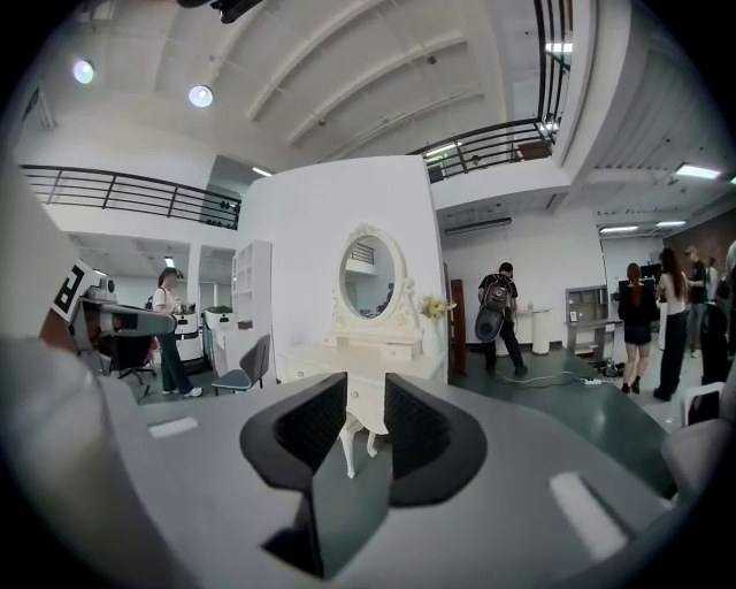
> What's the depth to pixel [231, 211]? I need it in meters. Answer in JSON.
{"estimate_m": 4.057}
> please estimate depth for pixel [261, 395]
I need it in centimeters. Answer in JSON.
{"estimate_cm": 6.5}
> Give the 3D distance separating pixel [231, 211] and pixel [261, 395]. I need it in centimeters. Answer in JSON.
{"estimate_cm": 602.5}
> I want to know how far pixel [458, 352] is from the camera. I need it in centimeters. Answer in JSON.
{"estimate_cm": 266.2}
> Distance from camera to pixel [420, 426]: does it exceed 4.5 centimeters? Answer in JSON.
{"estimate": true}
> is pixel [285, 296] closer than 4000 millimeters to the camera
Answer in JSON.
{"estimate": true}
